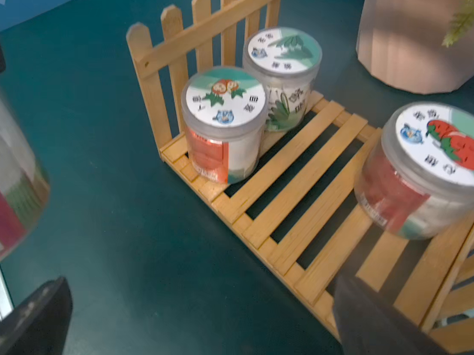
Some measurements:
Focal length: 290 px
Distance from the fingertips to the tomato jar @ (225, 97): 20.6 centimetres.
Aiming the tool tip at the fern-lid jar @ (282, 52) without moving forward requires 9.0 centimetres right and 2.1 centimetres up.
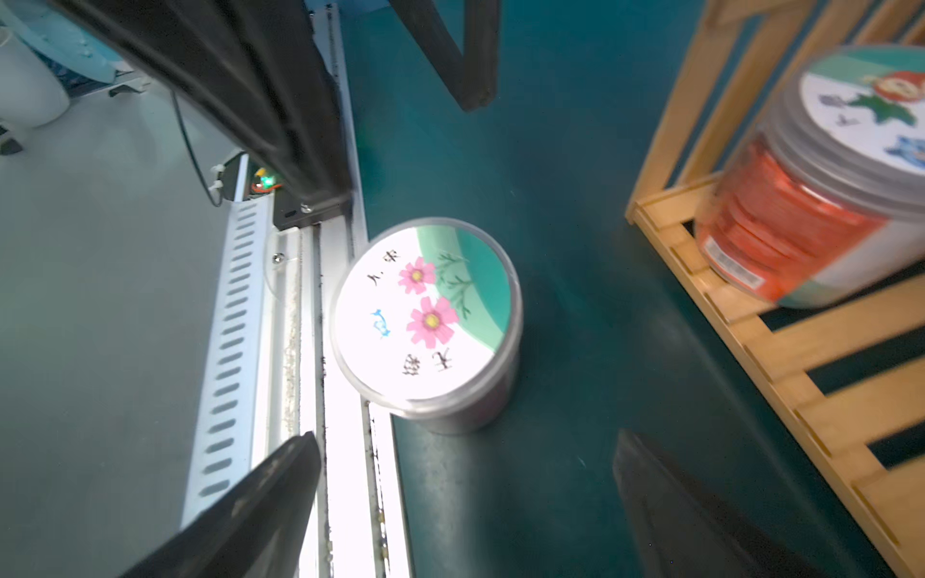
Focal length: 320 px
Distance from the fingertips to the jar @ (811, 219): 17.2 centimetres.
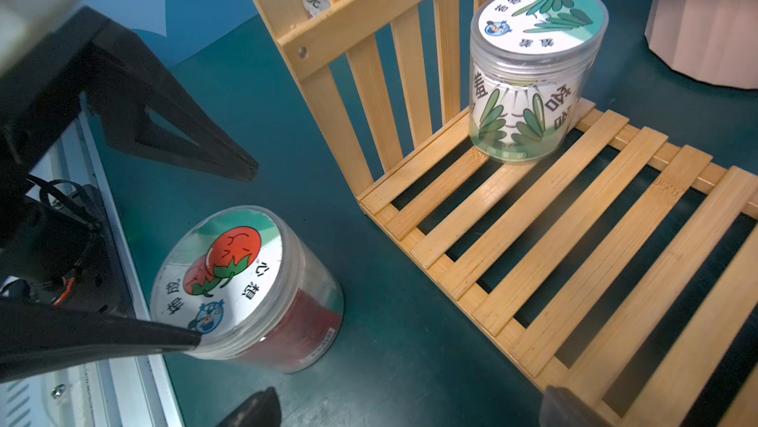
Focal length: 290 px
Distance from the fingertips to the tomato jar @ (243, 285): 10.3 centimetres.
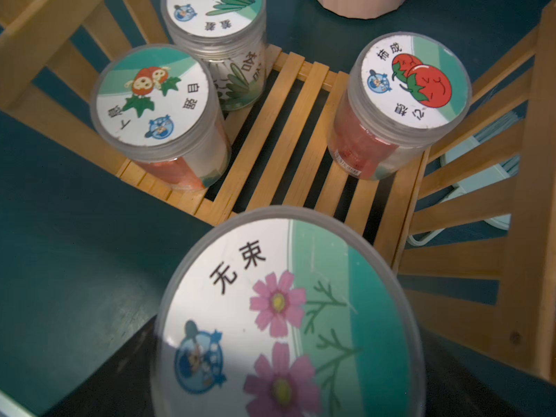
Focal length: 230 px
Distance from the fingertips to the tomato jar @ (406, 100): 16.2 centimetres.
